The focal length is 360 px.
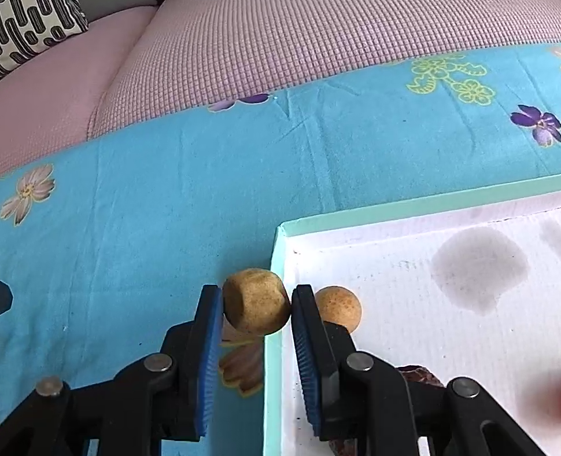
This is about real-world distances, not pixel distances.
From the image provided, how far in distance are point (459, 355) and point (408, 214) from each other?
0.081 m

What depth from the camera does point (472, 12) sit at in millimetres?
317

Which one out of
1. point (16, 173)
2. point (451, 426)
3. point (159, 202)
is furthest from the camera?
point (16, 173)

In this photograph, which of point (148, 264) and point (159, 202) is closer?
point (148, 264)

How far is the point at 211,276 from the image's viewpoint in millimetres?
222

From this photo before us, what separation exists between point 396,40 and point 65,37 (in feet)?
2.300

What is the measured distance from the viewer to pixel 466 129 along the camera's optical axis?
0.233m

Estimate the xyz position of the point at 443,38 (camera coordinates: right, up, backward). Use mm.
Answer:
(181, 199, -313)

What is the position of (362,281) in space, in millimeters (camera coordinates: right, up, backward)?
(46, -30, -194)

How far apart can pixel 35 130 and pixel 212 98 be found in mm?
299

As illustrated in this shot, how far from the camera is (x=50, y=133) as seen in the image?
1.372ft

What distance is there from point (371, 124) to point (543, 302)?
6.91 inches

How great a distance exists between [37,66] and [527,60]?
2.757 feet

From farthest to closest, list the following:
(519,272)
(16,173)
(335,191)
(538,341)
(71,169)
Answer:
(16,173) → (71,169) → (335,191) → (519,272) → (538,341)

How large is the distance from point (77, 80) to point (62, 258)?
1.287ft

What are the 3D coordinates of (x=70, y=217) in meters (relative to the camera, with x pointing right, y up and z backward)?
(-0.189, 0.007, -0.281)

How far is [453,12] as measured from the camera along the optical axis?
321 millimetres

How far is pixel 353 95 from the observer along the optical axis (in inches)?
11.01

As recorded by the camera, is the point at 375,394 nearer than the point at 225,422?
Yes

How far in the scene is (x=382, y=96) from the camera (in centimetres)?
27.1

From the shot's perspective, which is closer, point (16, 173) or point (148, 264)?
point (148, 264)

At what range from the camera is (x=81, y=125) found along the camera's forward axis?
43.3cm

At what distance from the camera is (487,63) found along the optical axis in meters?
0.264
